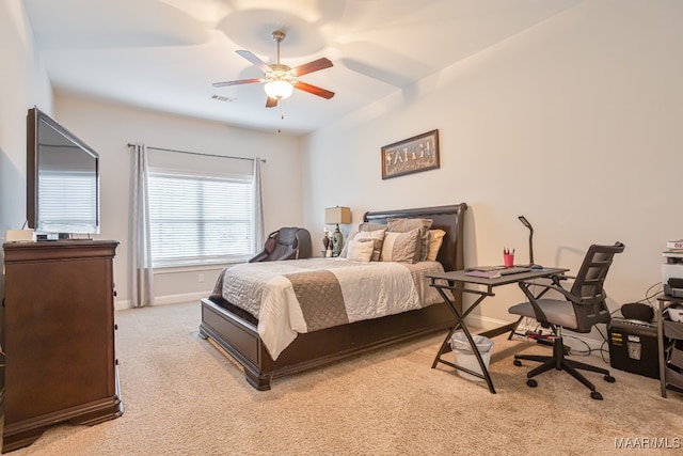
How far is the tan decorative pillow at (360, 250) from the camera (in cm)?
368.2
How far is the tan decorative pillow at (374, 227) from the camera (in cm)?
424.6
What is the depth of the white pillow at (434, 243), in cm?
364.6
